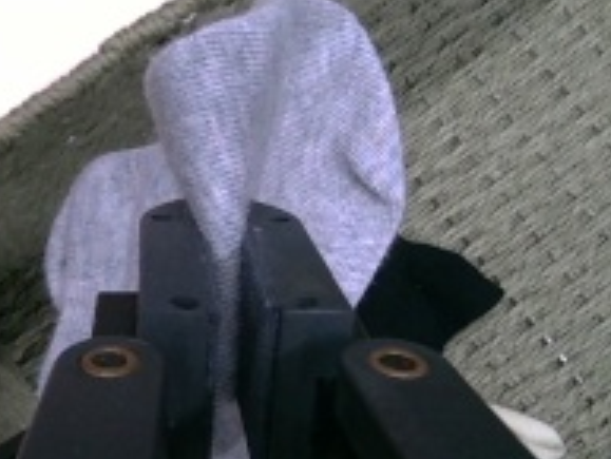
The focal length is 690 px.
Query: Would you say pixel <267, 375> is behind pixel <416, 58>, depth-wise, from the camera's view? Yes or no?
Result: No.
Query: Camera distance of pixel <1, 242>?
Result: Roughly 232mm from the viewpoint.
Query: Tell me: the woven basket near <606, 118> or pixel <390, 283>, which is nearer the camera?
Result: pixel <390, 283>
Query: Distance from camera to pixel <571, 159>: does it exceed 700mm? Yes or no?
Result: No.
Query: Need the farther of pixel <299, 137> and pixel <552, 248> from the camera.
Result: Pixel <552, 248> is farther.
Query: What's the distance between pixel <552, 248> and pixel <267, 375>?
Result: Just about 250mm.
